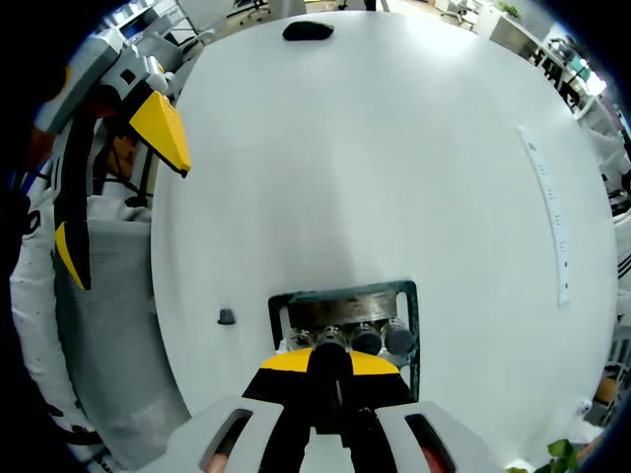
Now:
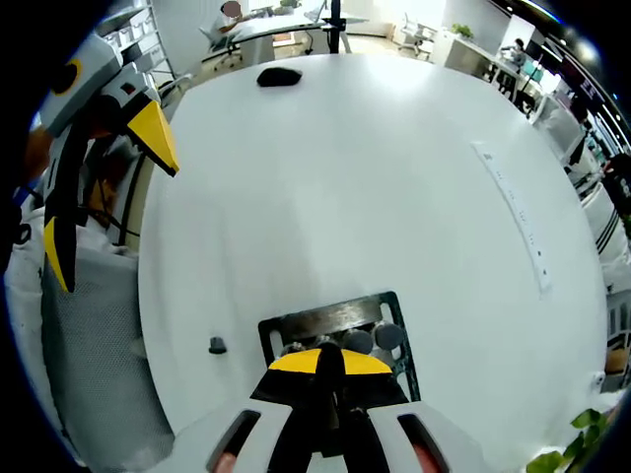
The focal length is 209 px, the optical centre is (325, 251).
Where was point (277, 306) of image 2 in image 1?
[289, 283]
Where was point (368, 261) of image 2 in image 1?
[391, 245]
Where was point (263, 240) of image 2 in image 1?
[281, 211]
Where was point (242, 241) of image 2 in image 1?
[258, 210]
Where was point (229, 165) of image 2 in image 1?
[249, 125]
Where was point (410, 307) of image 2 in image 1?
[427, 301]
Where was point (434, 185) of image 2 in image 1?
[472, 170]
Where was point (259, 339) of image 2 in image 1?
[268, 315]
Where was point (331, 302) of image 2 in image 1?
[347, 285]
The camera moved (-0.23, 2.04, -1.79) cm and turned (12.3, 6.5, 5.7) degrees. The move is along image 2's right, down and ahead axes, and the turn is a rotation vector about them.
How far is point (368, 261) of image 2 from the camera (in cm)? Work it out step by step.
Match in image 1: (391, 245)
Lens distortion: small
Corrected for the turn = (391, 245) rotated by (-12.3, -6.5, -5.7) degrees = (368, 284)
Shift in y = 284 - 261 = 23 px
Pixels from centre = 284 - 251 = 33 px
Depth = (focal length * move down - pixels from centre * move ahead) / shift = (209 * 2.04 - 33 * (-1.79)) / 23 = (426.36 - (-59.07)) / 23 = 485.43 / 23 = 21.1 cm
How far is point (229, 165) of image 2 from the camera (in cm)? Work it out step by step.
Match in image 1: (249, 125)
Lens distortion: too large to triangulate
Estimated depth ≈ 25.3 cm
